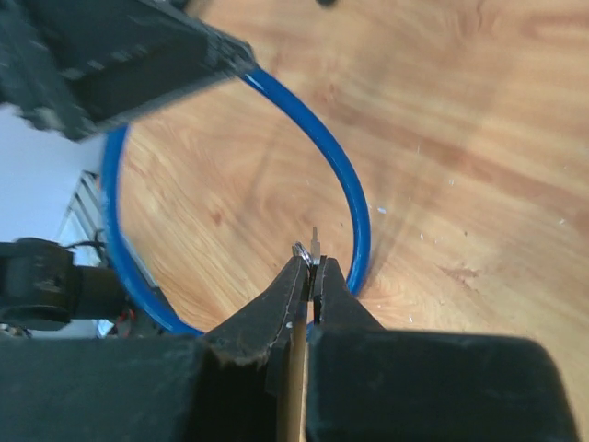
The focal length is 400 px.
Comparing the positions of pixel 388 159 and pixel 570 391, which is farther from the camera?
pixel 388 159

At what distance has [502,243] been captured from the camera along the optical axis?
0.727ft

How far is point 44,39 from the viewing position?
154 millimetres

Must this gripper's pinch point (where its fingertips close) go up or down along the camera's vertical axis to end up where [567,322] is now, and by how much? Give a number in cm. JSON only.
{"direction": "down", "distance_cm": 3.5}

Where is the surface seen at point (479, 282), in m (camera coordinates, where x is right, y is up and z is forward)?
(0.110, -0.036, 0.227)

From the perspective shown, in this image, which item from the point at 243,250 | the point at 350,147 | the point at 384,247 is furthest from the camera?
the point at 243,250

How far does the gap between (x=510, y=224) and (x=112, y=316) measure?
1.468 feet

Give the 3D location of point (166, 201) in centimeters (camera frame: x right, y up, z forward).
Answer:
(-15.8, 2.5, 50.4)

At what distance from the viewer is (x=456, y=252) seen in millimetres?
240

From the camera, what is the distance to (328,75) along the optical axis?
34.7 cm

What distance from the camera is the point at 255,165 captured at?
1.296 ft

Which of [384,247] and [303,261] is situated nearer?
[303,261]

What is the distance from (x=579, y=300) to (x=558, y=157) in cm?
7.8

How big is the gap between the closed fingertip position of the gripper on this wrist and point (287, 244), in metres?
0.194

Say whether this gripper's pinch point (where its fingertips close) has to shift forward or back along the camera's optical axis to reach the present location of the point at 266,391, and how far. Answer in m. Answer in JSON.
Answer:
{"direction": "back", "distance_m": 0.095}

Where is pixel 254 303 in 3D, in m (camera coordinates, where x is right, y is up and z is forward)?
(-0.010, -0.020, 0.099)

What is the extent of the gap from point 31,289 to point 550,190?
1.483ft

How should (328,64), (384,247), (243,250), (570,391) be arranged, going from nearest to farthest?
(570,391) → (384,247) → (328,64) → (243,250)

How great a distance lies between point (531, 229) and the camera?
8.35 inches

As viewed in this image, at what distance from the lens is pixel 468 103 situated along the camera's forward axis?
0.827 feet

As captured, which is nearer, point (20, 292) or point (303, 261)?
point (303, 261)

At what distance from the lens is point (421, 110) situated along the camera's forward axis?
0.276m

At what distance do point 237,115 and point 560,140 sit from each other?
0.313 metres

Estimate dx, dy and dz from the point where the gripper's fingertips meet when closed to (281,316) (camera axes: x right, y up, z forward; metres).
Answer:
(-0.008, -0.004, -0.061)

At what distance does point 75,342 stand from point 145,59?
0.162 metres

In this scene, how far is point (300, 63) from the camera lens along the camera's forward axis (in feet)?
1.237

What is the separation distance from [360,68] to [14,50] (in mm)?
241
